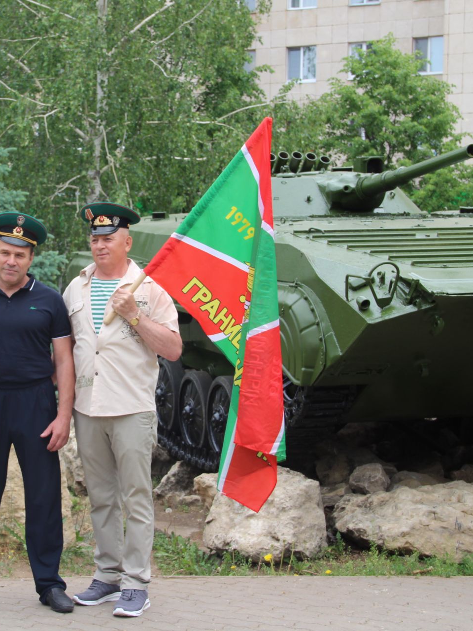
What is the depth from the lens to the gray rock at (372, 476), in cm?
845.3
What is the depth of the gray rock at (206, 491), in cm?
834.4
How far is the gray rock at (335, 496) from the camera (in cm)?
866.4
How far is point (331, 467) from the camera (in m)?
9.422
